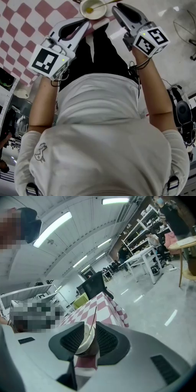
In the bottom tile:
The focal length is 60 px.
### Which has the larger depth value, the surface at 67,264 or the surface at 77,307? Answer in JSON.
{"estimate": "surface at 67,264"}

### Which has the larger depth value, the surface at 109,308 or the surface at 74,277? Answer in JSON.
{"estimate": "surface at 74,277"}

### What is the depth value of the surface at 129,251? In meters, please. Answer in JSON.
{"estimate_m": 3.54}

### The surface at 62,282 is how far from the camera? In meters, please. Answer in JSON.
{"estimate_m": 4.24}

